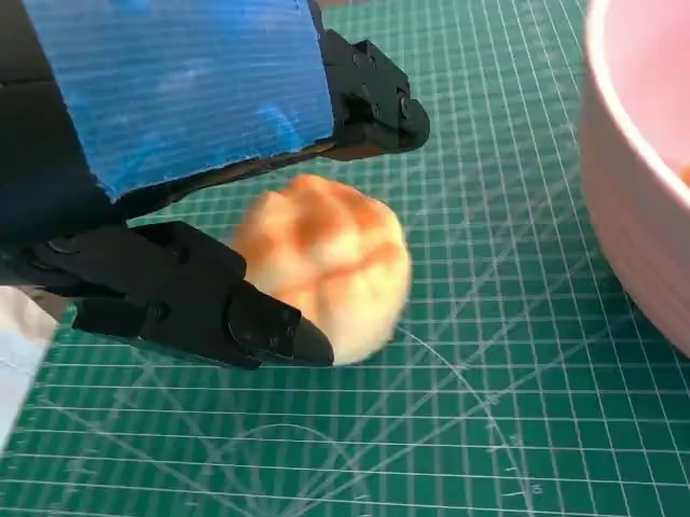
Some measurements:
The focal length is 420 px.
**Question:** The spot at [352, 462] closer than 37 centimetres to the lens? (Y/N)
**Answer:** Y

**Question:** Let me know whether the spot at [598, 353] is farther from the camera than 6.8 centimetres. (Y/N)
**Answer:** Y

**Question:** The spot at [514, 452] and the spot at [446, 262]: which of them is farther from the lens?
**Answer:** The spot at [446, 262]

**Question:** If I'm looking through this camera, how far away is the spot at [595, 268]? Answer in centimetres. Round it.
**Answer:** 18 centimetres

